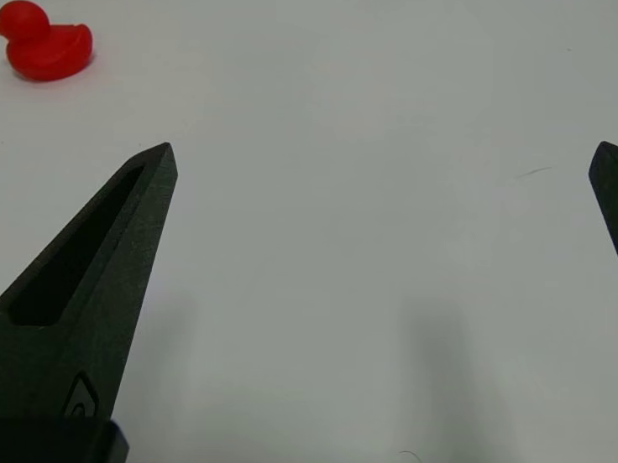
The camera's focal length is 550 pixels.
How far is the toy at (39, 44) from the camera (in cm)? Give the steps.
True size ~ 3.5 cm
Edges: (25, 77), (49, 24)
Apparent size = sqrt((49 - 25)**2 + (77 - 24)**2) = 58 px
Distance from the camera = focal length * true size / apparent size = 550 * 3.5 / 58 = 33.2 cm
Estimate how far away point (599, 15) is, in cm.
39.5
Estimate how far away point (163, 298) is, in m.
0.217
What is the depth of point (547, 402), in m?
0.186
